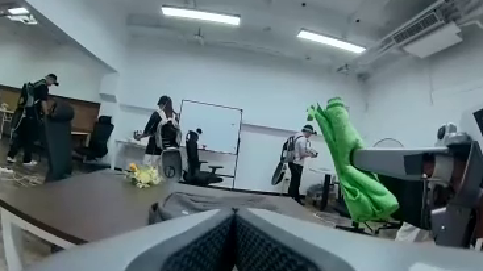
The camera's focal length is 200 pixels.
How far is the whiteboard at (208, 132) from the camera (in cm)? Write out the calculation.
Real span ≈ 83.5 cm
Endpoints: (205, 149), (213, 105)
Apparent span = √((213 − 205)² + (149 − 105)²) = 45 px
Distance from the camera = focal length × real span / apparent span = 200 × 83.5 / 45 = 371.1 cm
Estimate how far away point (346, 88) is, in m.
4.25
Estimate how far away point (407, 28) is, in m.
2.20
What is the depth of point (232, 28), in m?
3.69
